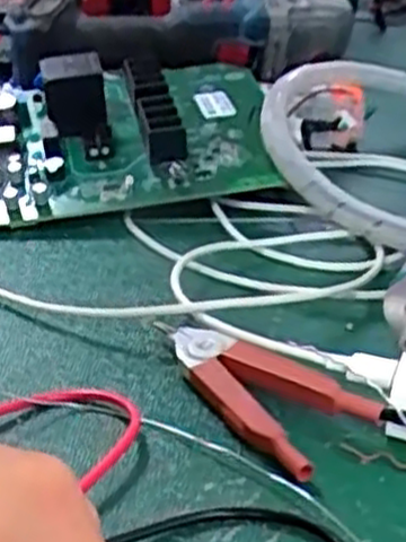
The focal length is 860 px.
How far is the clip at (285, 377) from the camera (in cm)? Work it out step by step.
Edge pixels: (203, 329), (376, 423)
Real size ≈ 7.3 cm
Apparent size = sqrt((376 - 203)^2 + (423 - 329)^2) = 197 px
Distance from the camera = focal length * real size / apparent size = 860 * 7.3 / 197 = 31.9 cm
